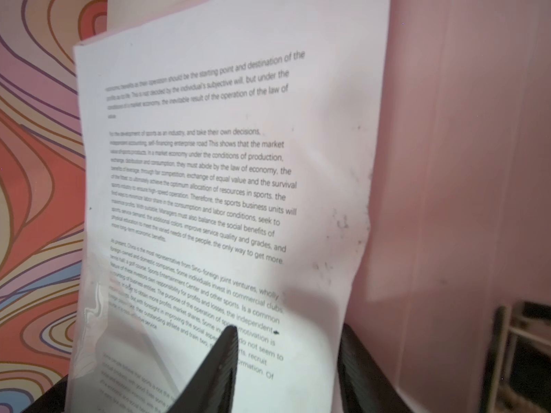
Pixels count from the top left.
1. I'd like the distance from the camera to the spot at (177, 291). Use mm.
147
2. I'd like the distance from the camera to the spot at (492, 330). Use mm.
71
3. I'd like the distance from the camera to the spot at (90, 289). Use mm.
200
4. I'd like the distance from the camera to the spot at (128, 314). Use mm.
174
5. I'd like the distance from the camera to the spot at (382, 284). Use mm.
93
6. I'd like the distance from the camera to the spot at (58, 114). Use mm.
376
